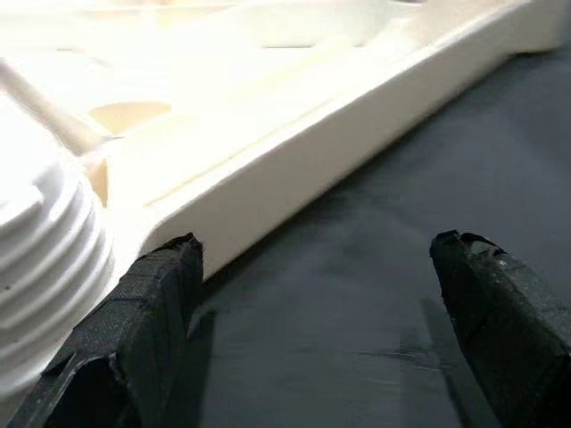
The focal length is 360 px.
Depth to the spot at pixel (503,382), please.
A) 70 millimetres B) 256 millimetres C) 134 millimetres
A
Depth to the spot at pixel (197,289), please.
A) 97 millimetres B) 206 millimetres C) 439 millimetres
A
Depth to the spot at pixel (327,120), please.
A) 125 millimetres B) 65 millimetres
A
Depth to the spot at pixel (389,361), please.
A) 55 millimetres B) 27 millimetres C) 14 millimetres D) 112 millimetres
D
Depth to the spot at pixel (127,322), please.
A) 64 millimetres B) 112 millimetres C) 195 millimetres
A
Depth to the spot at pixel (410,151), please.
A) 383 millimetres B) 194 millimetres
B
